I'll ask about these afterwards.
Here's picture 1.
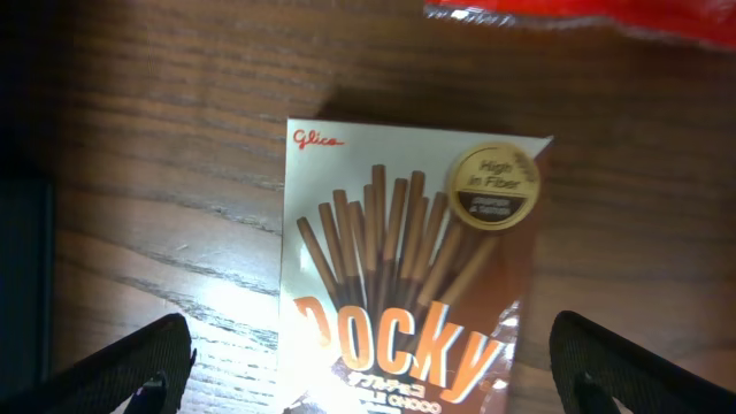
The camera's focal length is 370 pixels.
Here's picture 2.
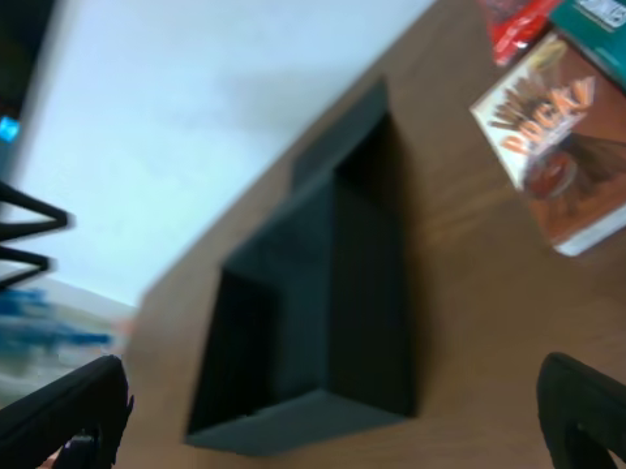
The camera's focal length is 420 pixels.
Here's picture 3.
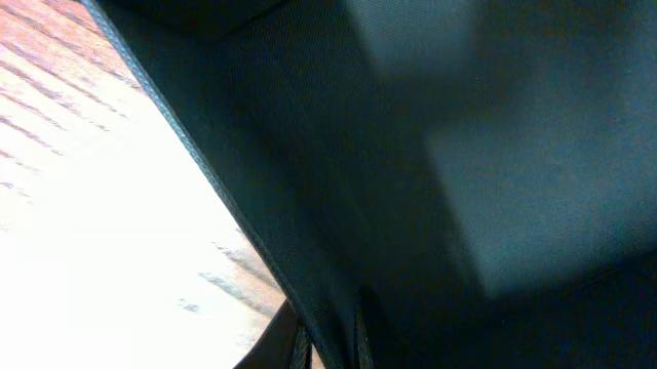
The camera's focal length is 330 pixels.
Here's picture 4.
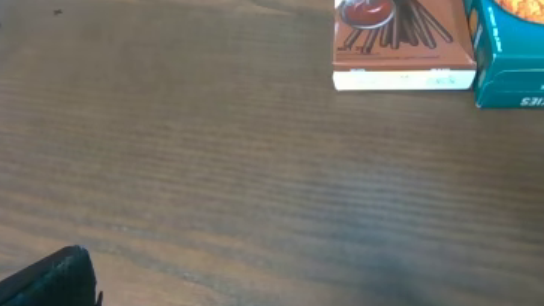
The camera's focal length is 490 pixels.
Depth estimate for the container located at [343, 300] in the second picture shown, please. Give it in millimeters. Roughly 285 millimetres
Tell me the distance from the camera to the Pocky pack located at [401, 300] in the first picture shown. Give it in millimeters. Roughly 116 millimetres
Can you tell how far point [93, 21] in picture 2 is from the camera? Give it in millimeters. Roughly 577 millimetres
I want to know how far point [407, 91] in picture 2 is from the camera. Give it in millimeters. Roughly 466 millimetres
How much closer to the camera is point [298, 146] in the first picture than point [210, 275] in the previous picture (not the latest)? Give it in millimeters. 39 millimetres
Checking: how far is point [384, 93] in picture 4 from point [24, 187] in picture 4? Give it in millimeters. Roughly 192 millimetres
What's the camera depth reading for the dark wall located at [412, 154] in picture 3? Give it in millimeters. Roughly 145 millimetres
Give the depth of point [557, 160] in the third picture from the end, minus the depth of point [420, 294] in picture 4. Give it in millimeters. 38 millimetres
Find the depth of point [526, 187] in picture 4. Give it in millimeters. Roughly 222 millimetres
